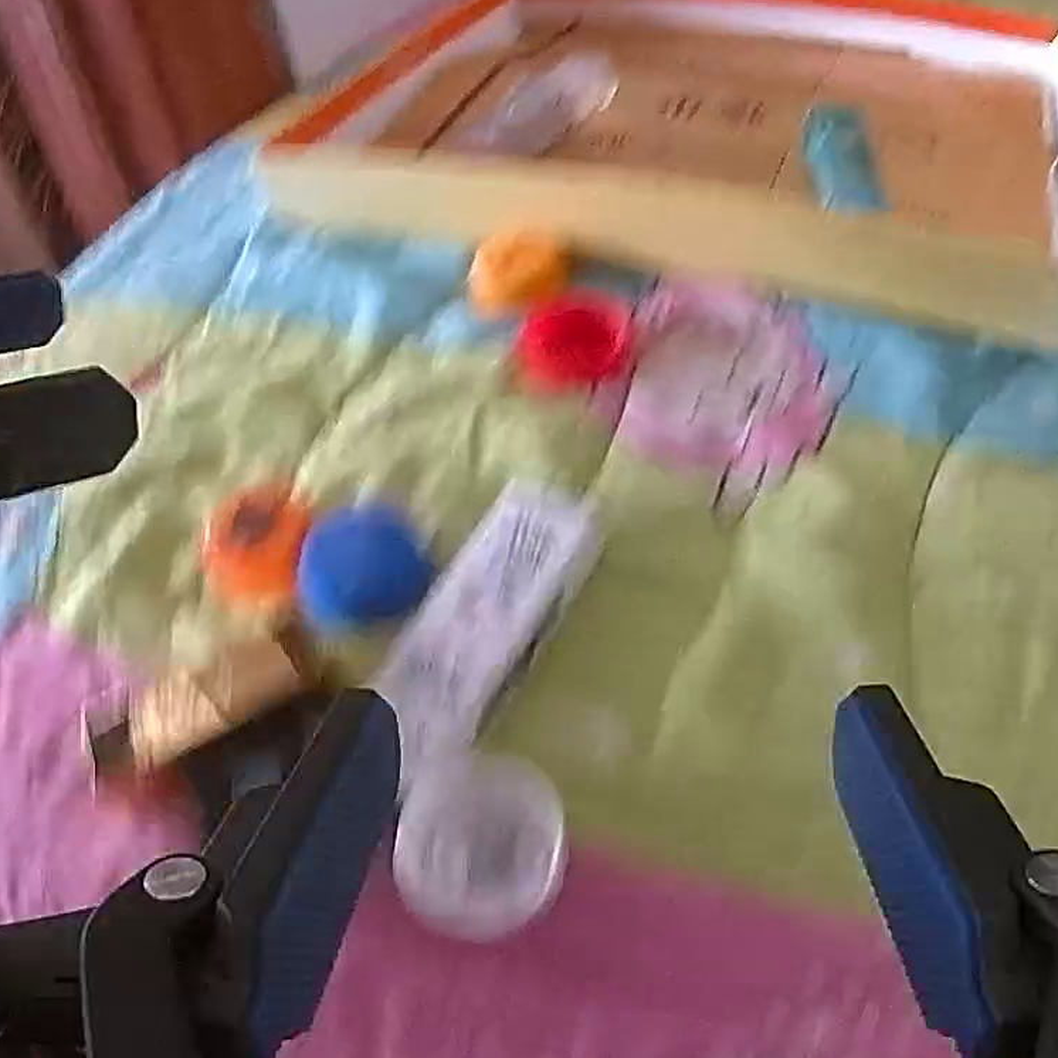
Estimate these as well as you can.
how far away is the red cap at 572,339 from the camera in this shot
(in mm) approx. 246 mm
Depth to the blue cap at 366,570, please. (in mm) approx. 187 mm
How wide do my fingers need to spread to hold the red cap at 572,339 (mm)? approx. 31 mm
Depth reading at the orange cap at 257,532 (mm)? approx. 197 mm
